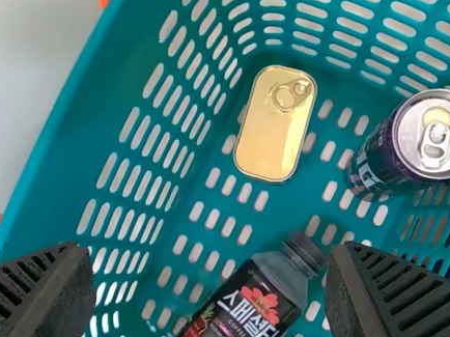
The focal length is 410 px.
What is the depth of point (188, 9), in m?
0.27
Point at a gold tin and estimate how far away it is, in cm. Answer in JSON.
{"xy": [266, 150], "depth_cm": 35.0}
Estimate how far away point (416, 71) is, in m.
0.33
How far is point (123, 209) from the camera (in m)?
0.31
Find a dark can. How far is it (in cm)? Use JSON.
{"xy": [430, 140], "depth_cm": 24.0}
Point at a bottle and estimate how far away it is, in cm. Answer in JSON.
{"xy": [244, 316], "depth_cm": 32.7}
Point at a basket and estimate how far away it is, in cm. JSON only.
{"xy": [131, 175], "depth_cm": 30.0}
